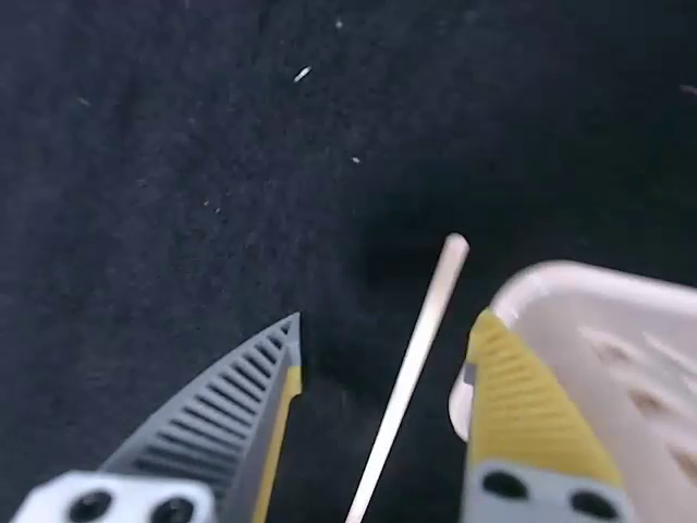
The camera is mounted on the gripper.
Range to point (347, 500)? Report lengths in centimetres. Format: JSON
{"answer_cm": 18.9}
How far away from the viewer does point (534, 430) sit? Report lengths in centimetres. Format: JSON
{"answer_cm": 9.2}
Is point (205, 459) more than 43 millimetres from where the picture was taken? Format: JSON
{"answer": true}
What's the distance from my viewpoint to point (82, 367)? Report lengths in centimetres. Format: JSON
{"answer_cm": 16.2}
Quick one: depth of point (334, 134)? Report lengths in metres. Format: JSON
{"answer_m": 0.129}
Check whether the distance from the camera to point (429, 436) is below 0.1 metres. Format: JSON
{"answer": false}
